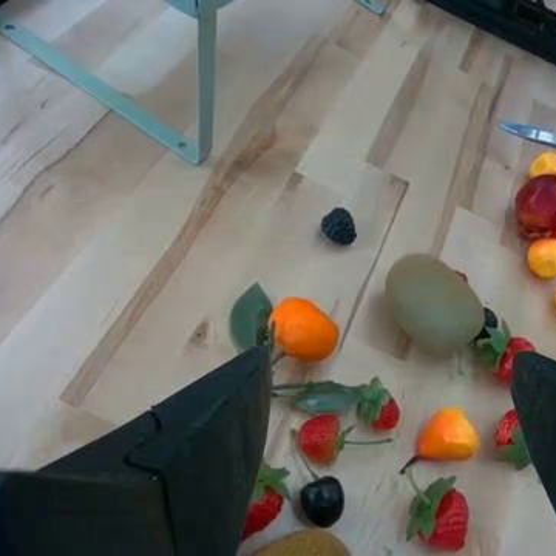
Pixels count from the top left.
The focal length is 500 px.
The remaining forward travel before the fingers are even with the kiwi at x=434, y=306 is 8 inches.
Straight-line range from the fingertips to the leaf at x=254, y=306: 9 inches.
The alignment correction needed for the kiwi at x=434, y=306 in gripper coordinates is 2 inches right and 3 inches down.
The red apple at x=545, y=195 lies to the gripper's right.
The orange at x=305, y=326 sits 7 inches from the gripper's fingertips.
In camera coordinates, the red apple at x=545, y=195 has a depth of 16 inches.
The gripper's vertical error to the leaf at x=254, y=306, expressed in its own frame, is 3 inches down.
